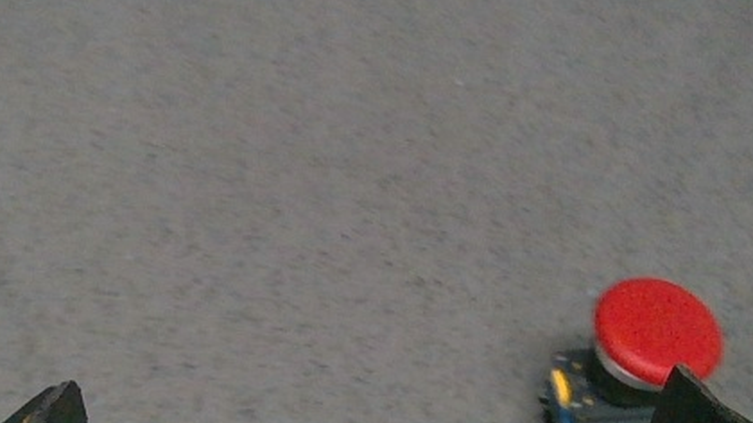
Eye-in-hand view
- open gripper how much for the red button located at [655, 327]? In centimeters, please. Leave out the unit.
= 3.8
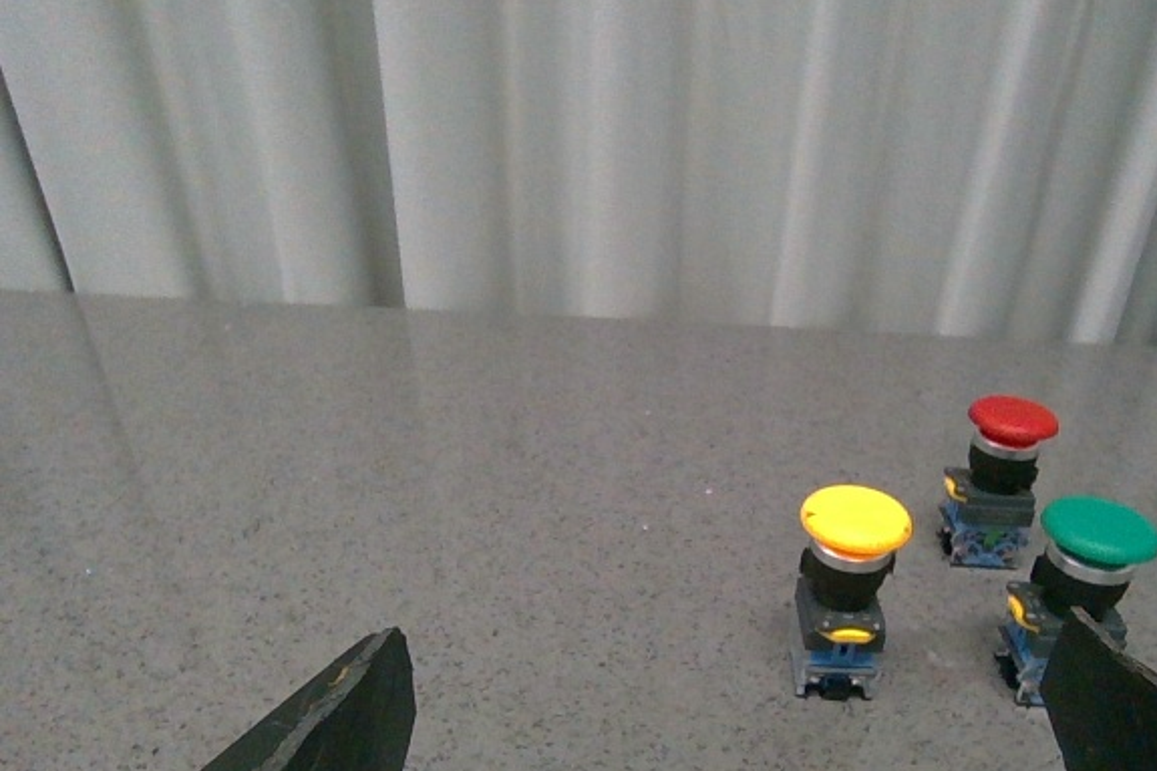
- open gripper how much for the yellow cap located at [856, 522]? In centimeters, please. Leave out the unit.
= 3.8
